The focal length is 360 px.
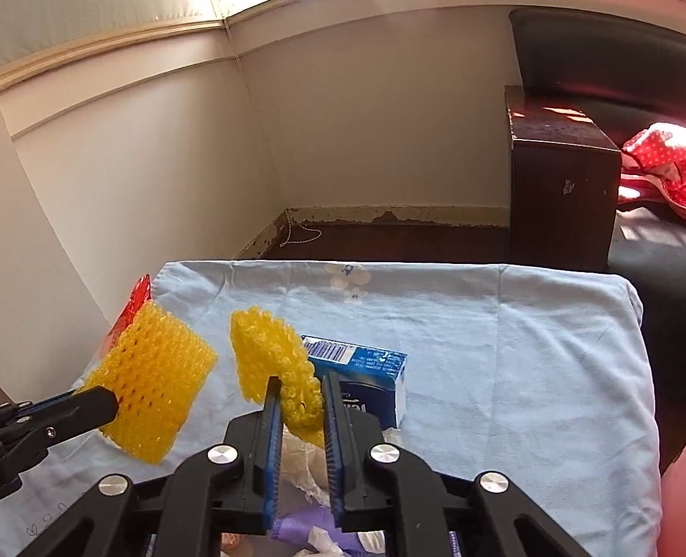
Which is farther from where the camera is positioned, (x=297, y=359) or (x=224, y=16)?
(x=224, y=16)

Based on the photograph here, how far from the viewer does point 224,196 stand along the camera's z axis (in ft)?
4.075

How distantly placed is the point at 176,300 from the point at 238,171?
103.6 cm

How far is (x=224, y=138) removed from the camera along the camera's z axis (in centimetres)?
120.3

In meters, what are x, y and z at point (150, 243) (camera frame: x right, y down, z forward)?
(-0.577, -0.110, 0.969)

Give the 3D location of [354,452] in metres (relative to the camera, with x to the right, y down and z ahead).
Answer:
(0.004, 0.042, 0.081)

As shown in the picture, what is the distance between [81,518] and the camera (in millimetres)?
45

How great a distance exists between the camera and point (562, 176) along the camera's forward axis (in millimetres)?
446

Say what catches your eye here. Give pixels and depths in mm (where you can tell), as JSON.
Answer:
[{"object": "red dotted cloth", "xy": [677, 178]}, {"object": "dark wooden cabinet", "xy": [561, 184], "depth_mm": 454}, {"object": "blue tissue pack", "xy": [357, 375], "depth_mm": 205}]

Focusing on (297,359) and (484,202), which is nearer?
(297,359)

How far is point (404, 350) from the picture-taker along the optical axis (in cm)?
27.8

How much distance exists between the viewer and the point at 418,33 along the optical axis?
0.944 m

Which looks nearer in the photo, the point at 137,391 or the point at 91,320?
the point at 137,391

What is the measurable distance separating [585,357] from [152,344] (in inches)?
11.52

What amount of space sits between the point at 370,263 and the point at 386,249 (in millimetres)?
981

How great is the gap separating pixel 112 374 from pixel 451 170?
4.219ft

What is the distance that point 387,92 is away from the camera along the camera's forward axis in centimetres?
112.0

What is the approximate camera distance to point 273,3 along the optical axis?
3.172 feet
